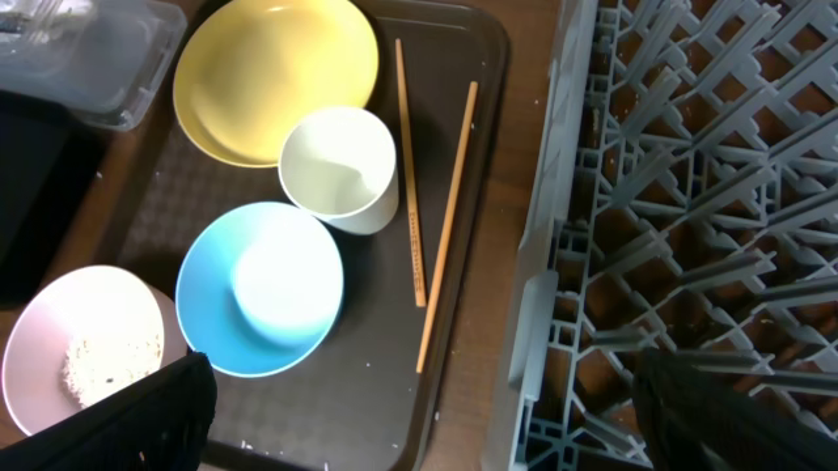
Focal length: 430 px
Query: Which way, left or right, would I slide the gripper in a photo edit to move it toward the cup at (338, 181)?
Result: Left.
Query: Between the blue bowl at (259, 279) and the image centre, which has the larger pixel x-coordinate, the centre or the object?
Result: The centre.
